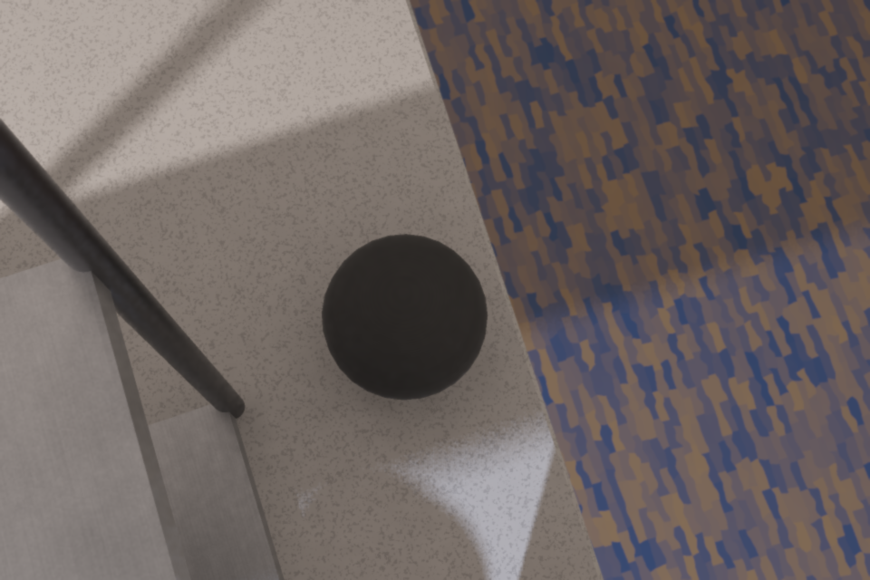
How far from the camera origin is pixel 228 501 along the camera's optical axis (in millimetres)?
451

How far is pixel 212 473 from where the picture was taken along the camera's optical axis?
455 millimetres

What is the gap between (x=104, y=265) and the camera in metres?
0.276

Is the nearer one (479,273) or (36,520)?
(36,520)

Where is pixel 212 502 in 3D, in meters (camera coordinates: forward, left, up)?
(0.451, 0.089, -0.085)

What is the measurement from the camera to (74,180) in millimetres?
508

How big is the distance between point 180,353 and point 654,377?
106.9 cm

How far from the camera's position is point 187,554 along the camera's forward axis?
0.446m

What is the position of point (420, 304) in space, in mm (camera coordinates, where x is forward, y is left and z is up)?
(424, 5, -5)

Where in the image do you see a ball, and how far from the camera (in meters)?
(404, 316), 0.423 meters

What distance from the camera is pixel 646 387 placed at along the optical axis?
136.9cm

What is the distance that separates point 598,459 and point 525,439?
893 millimetres

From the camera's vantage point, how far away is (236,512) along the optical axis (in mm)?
450

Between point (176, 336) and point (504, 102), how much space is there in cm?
116.4

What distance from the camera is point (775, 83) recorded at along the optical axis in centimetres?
148.2

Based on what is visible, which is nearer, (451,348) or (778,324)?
(451,348)

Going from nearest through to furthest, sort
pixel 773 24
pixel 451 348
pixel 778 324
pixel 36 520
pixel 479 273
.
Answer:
pixel 36 520, pixel 451 348, pixel 479 273, pixel 778 324, pixel 773 24

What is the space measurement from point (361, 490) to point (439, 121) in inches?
6.70
